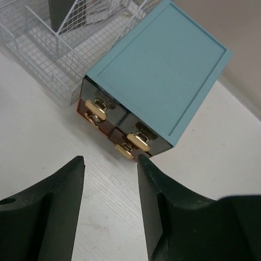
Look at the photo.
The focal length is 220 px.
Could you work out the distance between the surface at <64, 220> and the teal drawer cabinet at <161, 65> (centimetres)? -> It comes to 29.7 centimetres.
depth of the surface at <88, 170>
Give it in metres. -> About 0.403 metres from the camera.
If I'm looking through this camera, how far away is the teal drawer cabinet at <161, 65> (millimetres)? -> The teal drawer cabinet at <161, 65> sits about 344 millimetres away.
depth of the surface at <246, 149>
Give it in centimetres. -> 54.1 centimetres from the camera.
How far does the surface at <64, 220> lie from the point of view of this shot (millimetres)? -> Maybe 96 millimetres.
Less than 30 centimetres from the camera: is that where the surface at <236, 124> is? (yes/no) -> No.
